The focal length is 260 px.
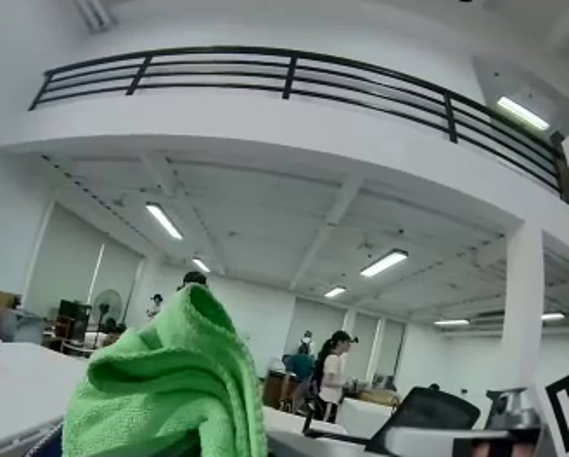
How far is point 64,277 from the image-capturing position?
335.6cm

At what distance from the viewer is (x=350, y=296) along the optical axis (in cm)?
543.5

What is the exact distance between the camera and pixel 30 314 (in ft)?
7.326

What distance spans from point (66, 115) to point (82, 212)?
216.2 centimetres

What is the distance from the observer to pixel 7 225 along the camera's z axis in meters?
2.264

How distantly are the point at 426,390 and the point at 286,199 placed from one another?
253.4cm

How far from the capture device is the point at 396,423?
1.027 meters

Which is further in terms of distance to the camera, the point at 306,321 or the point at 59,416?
the point at 306,321

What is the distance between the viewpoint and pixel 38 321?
7.224 feet

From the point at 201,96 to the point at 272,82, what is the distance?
0.708 meters

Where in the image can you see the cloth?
[199, 407]

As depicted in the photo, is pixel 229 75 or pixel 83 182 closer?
pixel 229 75

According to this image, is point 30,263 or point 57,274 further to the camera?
point 57,274

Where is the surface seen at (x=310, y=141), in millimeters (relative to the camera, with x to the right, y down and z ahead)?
(200, -648, 2030)

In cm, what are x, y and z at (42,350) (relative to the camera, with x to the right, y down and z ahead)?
(-103.7, 47.1, 72.8)

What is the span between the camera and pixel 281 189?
306.6cm

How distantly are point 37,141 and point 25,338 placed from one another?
233.8cm

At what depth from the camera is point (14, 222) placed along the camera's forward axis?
2.376m
